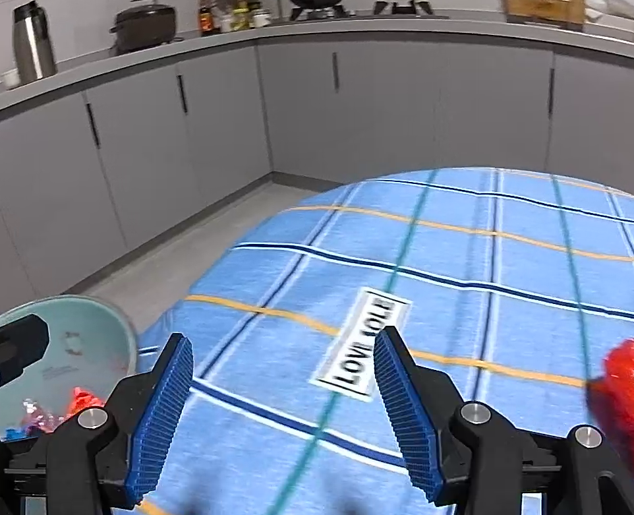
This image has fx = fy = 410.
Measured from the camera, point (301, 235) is 36.4 cm away.
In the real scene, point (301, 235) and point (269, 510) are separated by 24.5 cm, point to point.
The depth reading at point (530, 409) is 20.2 cm.
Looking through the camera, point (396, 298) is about 29.3 cm away.
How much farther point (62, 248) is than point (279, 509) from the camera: 100.0 cm.
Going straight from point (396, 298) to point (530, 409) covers 12.8 cm.
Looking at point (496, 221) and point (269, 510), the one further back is point (496, 221).
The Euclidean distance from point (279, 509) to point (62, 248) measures 130.2 cm.
